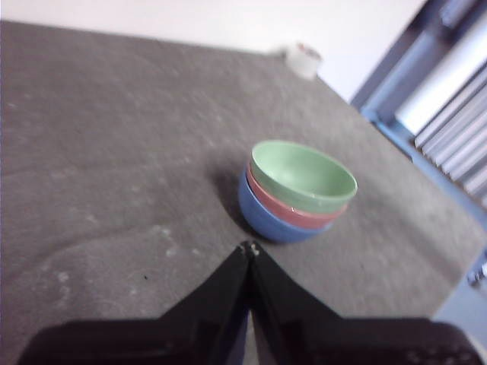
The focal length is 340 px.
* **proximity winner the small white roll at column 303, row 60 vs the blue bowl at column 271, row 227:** The blue bowl.
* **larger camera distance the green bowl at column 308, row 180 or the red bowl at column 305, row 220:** The green bowl.
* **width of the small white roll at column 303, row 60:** 4.3 inches.
